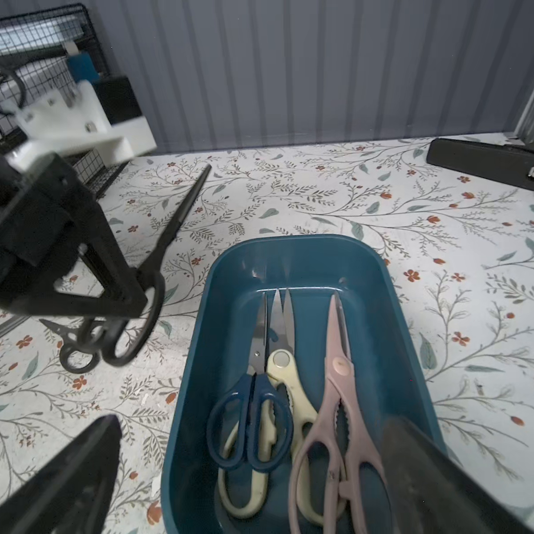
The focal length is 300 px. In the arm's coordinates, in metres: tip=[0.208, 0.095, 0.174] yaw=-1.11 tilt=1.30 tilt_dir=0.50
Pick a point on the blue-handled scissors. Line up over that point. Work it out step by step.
Blue-handled scissors: pixel (253, 390)
Going straight down, the gripper lands at: (285, 520)
Gap right in the image ≈ -0.023 m
Gap up in the image ≈ 0.085 m
Image right, in the arm's axes = (cos(yaw), sin(yaw)) = (cos(-1.11), sin(-1.11)) = (0.445, -0.896)
Image up, in the arm's axes = (-sin(yaw), cos(yaw)) = (0.896, 0.445)
Move = gap right × image right + gap up × image up = -0.023 × (0.445, -0.896) + 0.085 × (0.896, 0.445) = (0.066, 0.058) m
Target = tip + move = (0.208, 0.095) + (0.066, 0.058) = (0.274, 0.153) m
Distance to move = √(0.066² + 0.058²) = 0.088 m
Already lined up (within 0.02 m)? 0.088 ≥ 0.02, so no
